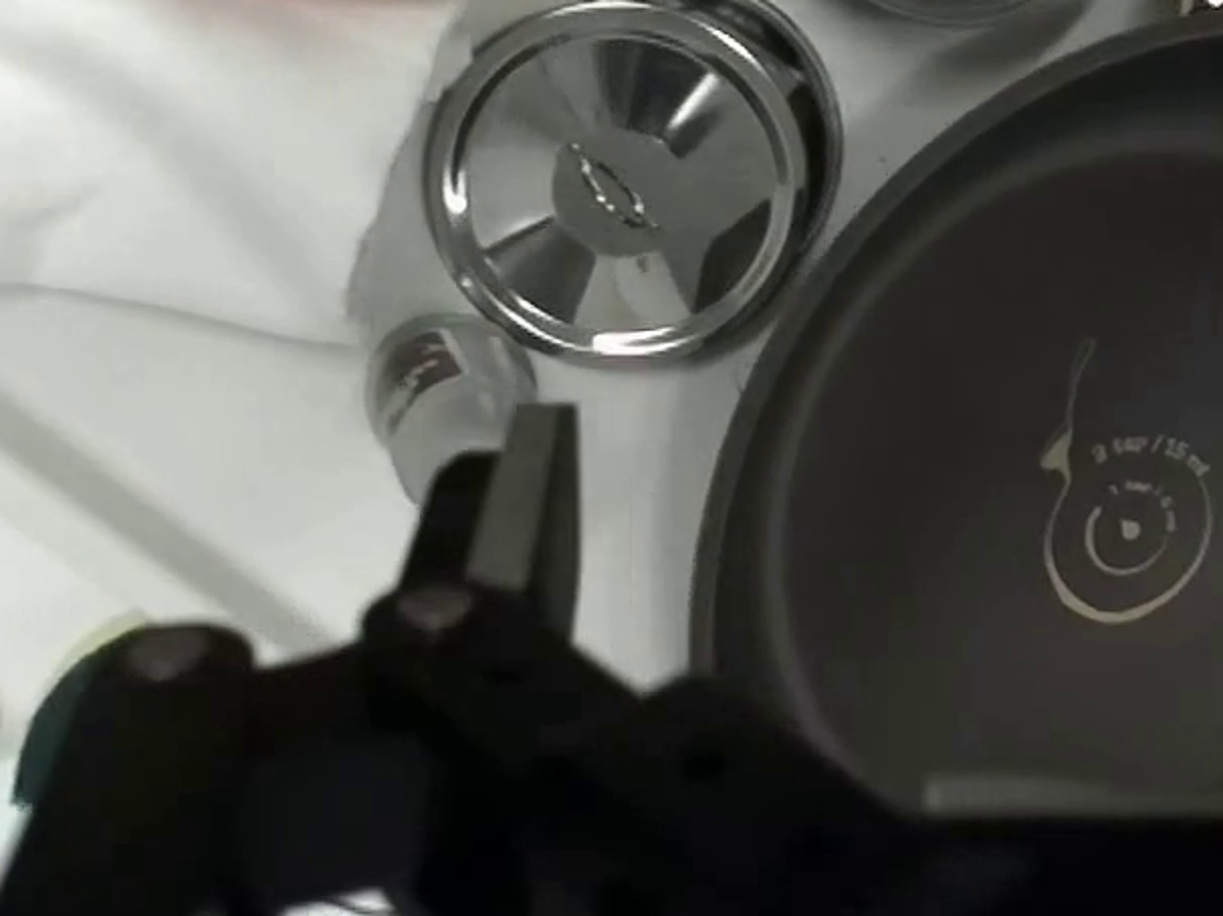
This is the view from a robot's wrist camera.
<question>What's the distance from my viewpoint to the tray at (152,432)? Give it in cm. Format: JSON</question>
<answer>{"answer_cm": 38.1}</answer>
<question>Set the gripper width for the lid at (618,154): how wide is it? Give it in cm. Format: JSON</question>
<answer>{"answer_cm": 9.9}</answer>
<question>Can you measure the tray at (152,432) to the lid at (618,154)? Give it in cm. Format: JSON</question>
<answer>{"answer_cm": 14.0}</answer>
